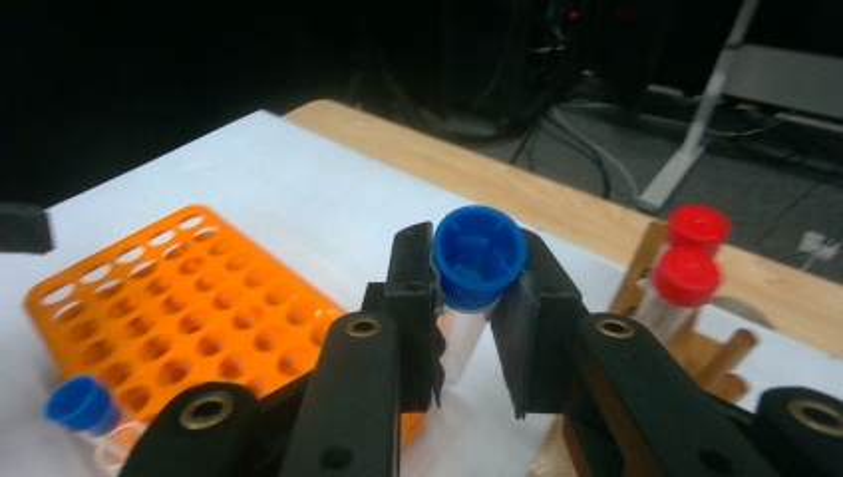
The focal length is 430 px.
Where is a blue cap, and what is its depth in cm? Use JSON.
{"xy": [478, 237], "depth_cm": 9.1}
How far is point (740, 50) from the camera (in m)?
1.24
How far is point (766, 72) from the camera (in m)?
1.24
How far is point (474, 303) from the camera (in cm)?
8.8
